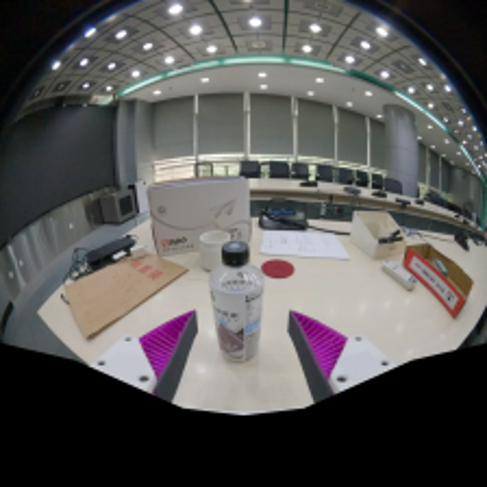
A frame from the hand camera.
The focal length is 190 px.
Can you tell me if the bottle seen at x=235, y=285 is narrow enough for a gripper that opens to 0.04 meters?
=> No.
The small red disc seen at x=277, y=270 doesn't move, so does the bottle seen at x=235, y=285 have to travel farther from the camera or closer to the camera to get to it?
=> farther
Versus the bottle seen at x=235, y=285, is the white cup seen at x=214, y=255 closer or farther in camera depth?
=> farther
